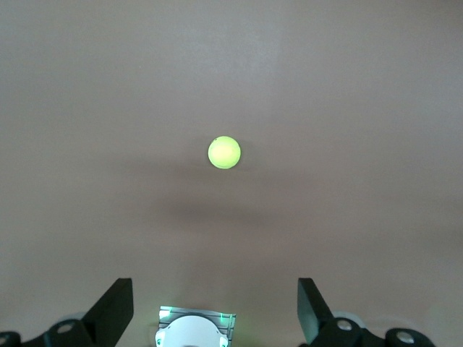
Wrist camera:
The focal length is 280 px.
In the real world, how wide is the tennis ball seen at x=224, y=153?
6.3 centimetres
